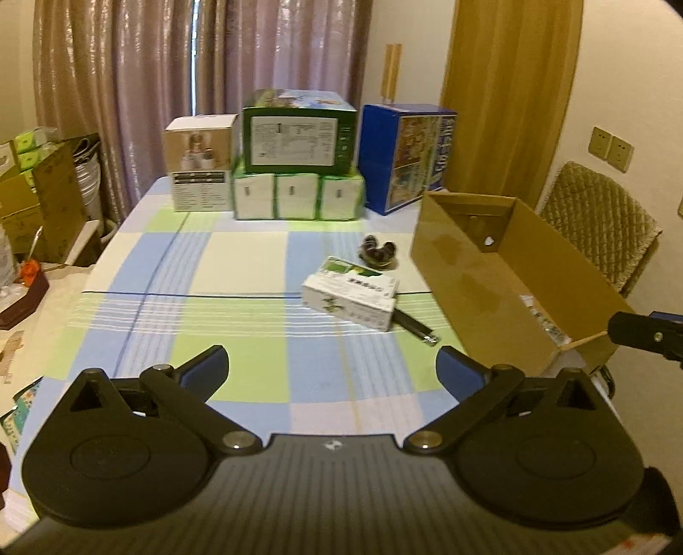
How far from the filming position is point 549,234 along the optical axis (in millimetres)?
461

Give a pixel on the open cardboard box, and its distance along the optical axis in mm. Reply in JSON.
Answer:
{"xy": [478, 273], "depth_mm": 365}

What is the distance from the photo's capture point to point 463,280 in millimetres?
403

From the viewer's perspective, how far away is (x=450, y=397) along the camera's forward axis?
0.347 meters

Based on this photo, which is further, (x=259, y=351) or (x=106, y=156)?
(x=106, y=156)

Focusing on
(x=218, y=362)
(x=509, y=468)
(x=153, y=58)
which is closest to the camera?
(x=509, y=468)

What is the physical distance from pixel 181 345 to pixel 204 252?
0.203 metres

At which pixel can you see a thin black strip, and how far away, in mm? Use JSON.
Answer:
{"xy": [416, 328], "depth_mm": 424}

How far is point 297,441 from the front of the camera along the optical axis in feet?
0.199

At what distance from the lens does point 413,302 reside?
1.577 ft

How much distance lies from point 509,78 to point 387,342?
0.840 meters

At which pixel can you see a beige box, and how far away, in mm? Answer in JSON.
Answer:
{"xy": [199, 164], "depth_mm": 561}

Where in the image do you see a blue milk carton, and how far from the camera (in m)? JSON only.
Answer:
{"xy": [406, 158], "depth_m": 0.633}

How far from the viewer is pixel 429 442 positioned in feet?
0.193

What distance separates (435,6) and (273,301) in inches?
36.16

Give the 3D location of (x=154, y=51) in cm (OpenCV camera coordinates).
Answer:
(-84.9, -104.1, 106.2)

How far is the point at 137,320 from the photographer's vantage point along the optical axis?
38.7 centimetres

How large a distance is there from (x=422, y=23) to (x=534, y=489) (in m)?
1.100

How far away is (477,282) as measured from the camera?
0.372 m

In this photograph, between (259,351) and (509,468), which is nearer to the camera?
(509,468)

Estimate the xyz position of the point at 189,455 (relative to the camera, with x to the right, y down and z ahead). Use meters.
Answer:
(-0.029, 0.037, 0.051)
